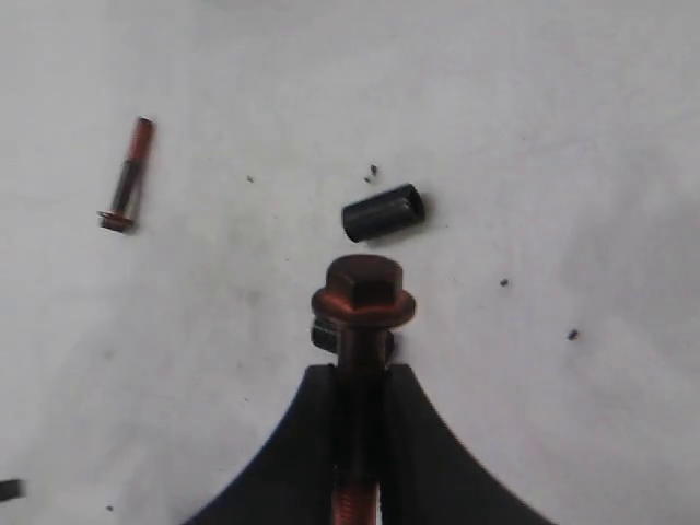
Guess how far the bolt seen at (361, 296) is from the lens. In inches, please. Return JSON.
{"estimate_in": 3.5}
Could you figure out which of the surface at (371, 299) and the surface at (272, 186) is farther away? Return JSON.
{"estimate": "surface at (272, 186)"}
Farther one, the surface at (208, 499) or the surface at (84, 296)? Return JSON.
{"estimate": "surface at (84, 296)"}
5in — is the surface at (54, 475) closer than that to the camera? Return JSON.
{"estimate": false}
What's the camera depth reading for the surface at (298, 140) (inches)? Return JSON.
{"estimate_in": 11.1}
Let me check the distance from the surface at (208, 499) to the bolt seen at (361, 296). In inches, please. Return JSON.
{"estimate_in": 9.4}
